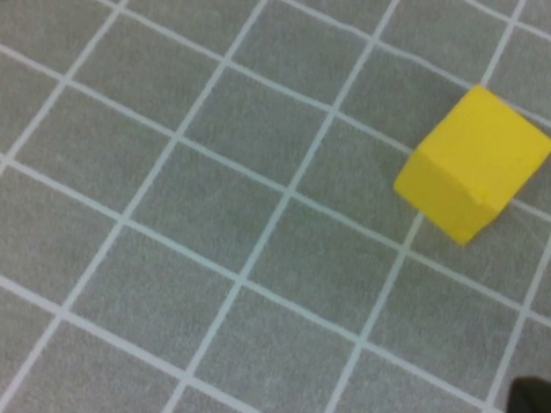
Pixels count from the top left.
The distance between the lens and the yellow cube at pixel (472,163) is 23 cm.
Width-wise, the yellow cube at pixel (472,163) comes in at 5 cm.
